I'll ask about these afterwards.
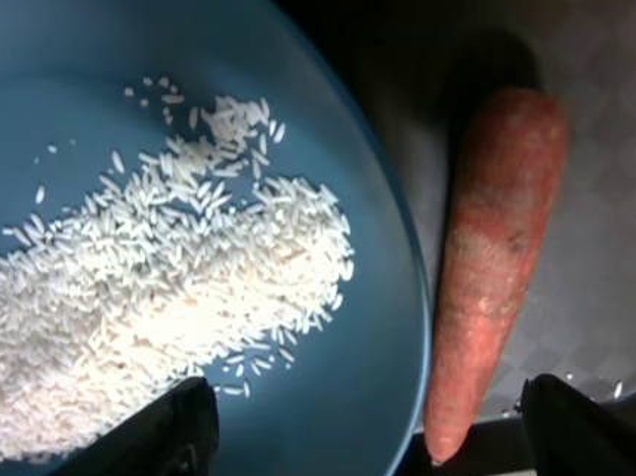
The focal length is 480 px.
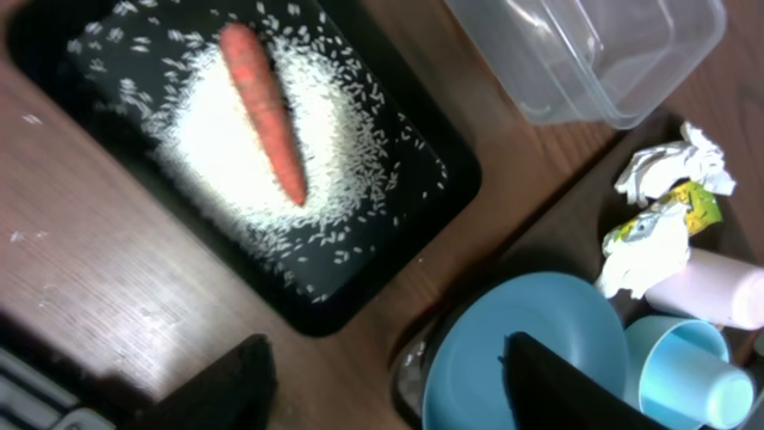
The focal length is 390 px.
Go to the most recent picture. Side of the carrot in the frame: left.
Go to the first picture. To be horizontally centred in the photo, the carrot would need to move left.
